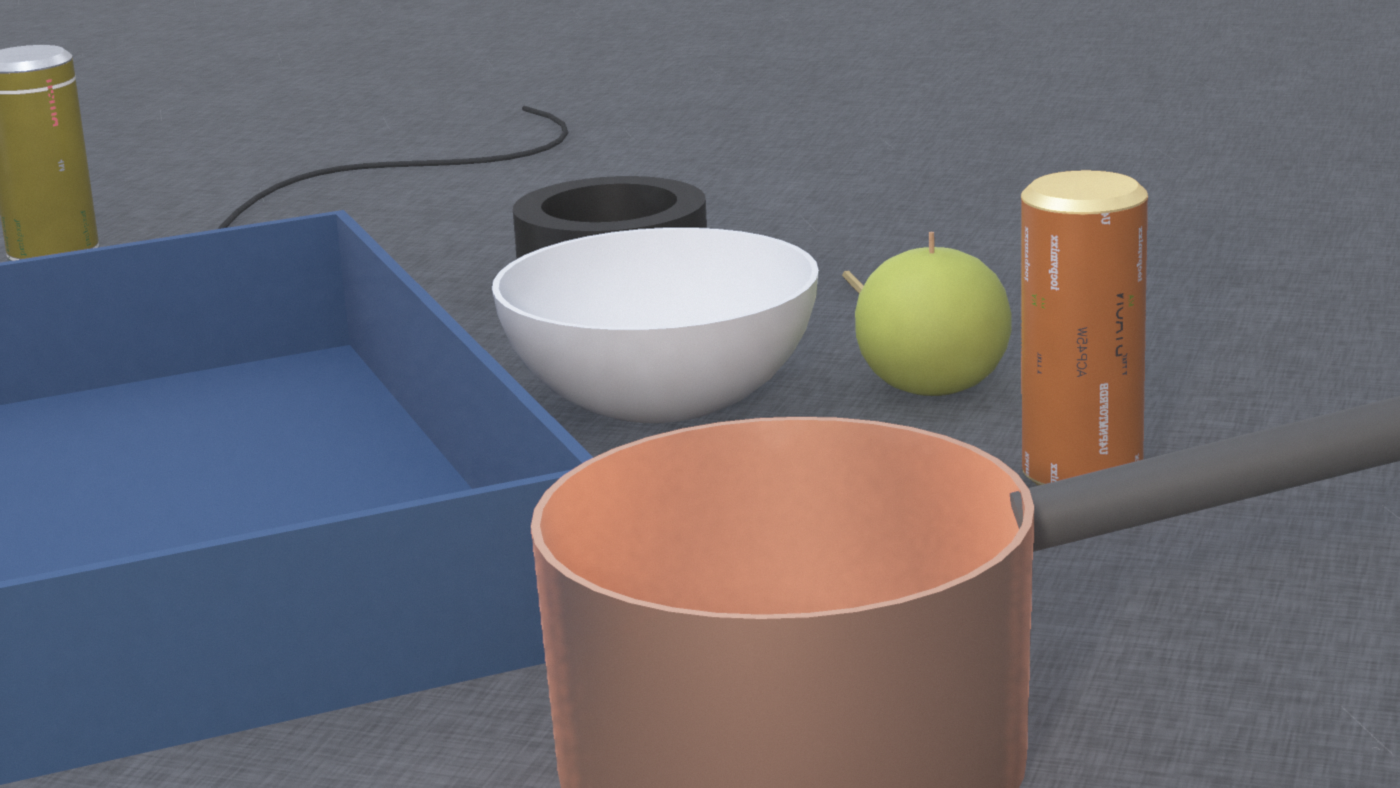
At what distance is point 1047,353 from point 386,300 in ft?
1.105

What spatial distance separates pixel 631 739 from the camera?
30.87 inches

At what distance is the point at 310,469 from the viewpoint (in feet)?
3.694

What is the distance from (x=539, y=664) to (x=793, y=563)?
0.106 metres

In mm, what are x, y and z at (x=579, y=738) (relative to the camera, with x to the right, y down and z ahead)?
(-40, 114, 808)

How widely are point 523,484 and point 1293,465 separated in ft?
0.919

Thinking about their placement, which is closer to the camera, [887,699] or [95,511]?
[887,699]

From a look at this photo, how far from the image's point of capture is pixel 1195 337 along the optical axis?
1243mm

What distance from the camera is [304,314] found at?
1273 millimetres

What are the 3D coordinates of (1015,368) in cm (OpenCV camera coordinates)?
(15.7, -1.3, 121.4)

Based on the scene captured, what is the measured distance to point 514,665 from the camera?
0.931 metres

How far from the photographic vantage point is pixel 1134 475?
2.707 feet

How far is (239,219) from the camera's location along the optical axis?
60.34 inches

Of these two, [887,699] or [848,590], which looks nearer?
[887,699]

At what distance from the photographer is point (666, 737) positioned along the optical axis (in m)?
0.775

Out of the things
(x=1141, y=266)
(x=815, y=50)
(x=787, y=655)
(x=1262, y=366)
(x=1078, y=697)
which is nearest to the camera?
(x=787, y=655)

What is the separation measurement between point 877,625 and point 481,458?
353 mm
